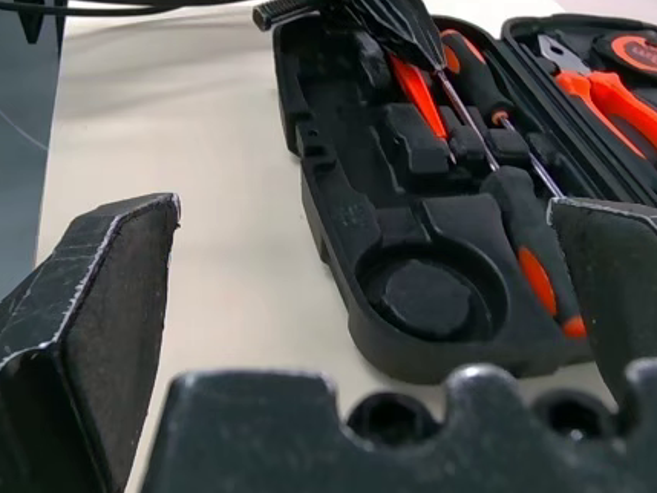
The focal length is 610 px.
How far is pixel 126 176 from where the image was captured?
11.09 inches

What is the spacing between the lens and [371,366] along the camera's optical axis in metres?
0.229

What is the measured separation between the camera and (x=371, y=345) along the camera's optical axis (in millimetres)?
221

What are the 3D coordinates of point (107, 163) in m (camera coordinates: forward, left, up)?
(0.287, 0.107, 0.041)

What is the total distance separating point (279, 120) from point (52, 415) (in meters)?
0.276

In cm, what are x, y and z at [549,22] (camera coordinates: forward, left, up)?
(39.2, -14.8, 15.1)

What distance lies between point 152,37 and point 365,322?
0.250 meters

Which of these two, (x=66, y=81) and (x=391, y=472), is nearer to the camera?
(x=391, y=472)

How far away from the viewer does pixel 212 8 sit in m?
0.403

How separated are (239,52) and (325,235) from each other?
17.6cm

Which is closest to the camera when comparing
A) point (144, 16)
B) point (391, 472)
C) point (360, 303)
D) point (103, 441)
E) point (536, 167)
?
point (391, 472)

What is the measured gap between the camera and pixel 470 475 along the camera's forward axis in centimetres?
4.5

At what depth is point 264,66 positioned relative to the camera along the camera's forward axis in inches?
14.15

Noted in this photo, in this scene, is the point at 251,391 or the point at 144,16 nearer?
the point at 251,391

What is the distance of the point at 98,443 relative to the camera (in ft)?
0.221

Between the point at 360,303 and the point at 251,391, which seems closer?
the point at 251,391

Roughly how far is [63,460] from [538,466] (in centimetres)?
4.8

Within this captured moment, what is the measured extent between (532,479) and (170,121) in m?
0.298

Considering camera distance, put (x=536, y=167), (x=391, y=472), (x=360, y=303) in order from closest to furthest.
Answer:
1. (x=391, y=472)
2. (x=360, y=303)
3. (x=536, y=167)

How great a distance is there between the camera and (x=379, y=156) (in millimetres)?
295

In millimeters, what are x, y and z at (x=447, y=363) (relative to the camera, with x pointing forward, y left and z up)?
(214, -42, -40)

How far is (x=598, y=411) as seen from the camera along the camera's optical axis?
0.052 meters

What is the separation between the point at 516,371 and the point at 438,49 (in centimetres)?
16.9
